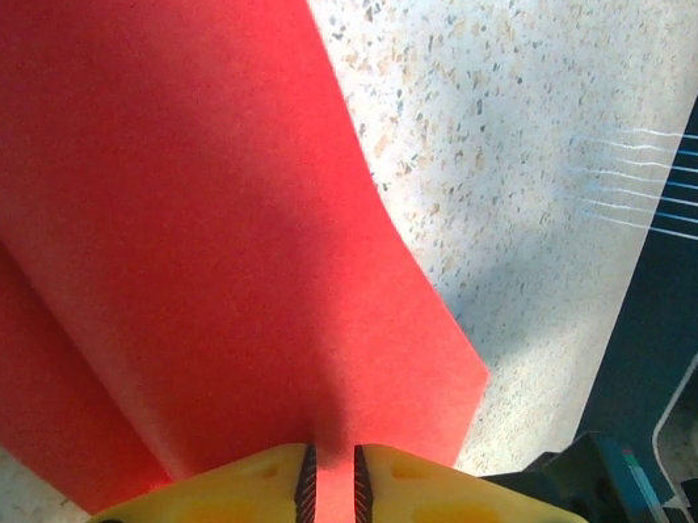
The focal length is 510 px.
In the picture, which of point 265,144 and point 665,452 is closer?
point 265,144

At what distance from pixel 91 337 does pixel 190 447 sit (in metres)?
0.026

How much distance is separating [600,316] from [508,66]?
1.193 feet

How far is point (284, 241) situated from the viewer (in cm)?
8.3

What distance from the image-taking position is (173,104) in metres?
0.067

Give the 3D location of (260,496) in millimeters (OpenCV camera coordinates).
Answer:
(-12, 32, 69)

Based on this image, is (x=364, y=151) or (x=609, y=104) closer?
(x=364, y=151)

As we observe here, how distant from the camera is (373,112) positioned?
0.365ft

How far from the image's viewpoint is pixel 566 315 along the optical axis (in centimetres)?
33.8

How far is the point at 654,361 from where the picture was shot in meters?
0.605

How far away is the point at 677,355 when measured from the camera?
0.594 m

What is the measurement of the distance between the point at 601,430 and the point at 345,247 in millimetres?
654

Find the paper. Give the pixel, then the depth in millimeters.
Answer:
(172, 230), 71 millimeters

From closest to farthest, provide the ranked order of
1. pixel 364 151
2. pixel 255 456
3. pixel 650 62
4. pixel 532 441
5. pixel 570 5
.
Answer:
pixel 255 456, pixel 364 151, pixel 570 5, pixel 650 62, pixel 532 441

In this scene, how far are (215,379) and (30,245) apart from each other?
0.113 ft

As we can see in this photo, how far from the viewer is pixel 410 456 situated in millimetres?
82

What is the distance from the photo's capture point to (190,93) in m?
0.069

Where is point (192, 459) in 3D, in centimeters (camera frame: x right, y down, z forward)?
(-2.6, 3.3, 8.3)
